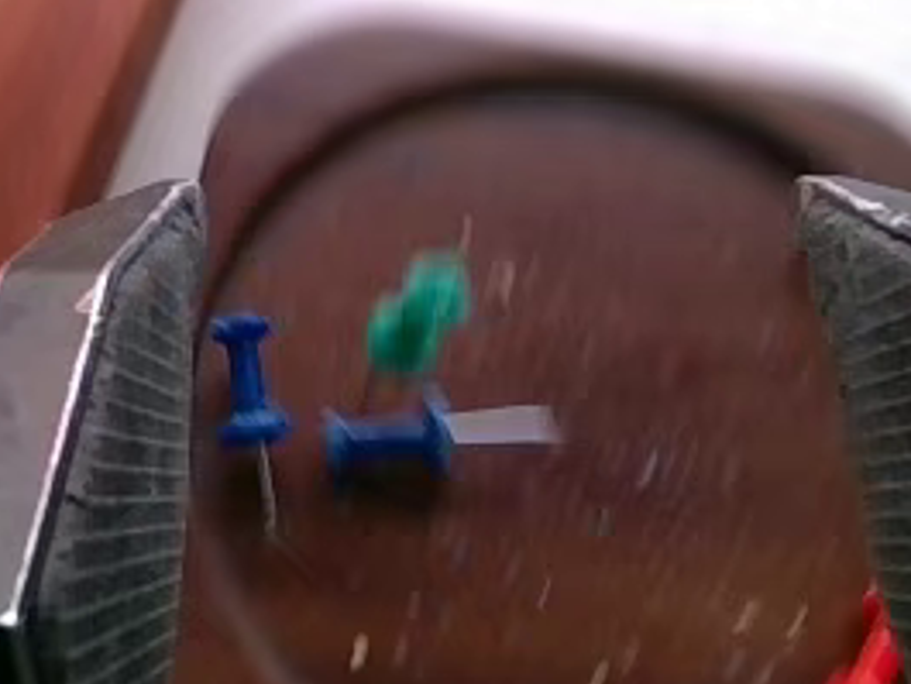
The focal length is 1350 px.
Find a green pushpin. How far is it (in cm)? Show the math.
Position in the image: (407, 324)
Opposite edges: (378, 374), (458, 258)
Apparent size = sqrt((458 - 378)**2 + (374 - 258)**2) = 141 px
Real size ~ 1.6 cm
Distance = focal length * real size / apparent size = 1350 * 1.6 / 141 = 15.3 cm
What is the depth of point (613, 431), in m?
0.139
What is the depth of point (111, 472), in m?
0.072
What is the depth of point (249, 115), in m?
0.150
